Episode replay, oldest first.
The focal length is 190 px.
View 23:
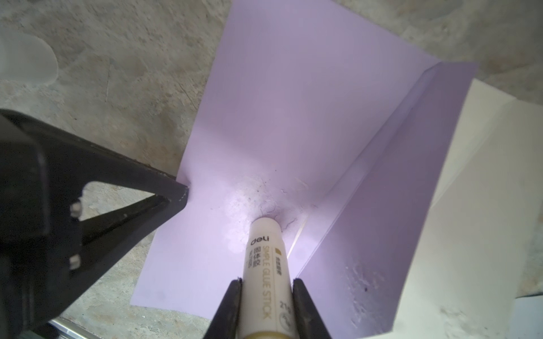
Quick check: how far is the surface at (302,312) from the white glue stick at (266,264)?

That's roughly 2.7 cm.

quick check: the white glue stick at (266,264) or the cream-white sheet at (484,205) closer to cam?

The white glue stick, it seems.

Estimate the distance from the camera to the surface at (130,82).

12.1 cm from the camera.

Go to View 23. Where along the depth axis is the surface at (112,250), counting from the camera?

About 9.0 cm from the camera.

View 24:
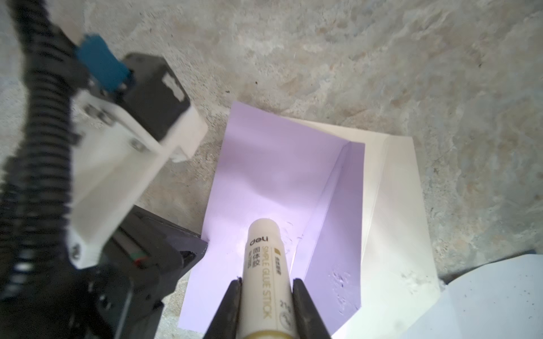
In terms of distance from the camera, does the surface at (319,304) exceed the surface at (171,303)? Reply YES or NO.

NO

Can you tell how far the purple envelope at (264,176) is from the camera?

18.2 cm or so.

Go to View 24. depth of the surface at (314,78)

Somewhere near 17.2 cm.

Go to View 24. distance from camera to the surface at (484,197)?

It's about 17.2 cm away.

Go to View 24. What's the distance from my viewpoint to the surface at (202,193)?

Its depth is about 18.9 cm.

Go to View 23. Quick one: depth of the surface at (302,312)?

Maybe 6.9 cm.

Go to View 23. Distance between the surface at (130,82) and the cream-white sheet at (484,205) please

Approximately 23.1 cm.

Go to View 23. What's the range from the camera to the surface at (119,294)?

That's 18.0 cm.

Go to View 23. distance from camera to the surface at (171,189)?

The surface at (171,189) sits about 11.8 cm away.

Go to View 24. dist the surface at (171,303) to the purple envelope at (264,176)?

Around 16.2 cm, point to point.

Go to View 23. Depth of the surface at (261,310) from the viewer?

Around 6.9 cm.

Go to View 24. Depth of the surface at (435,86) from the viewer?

Estimated at 16.6 cm.

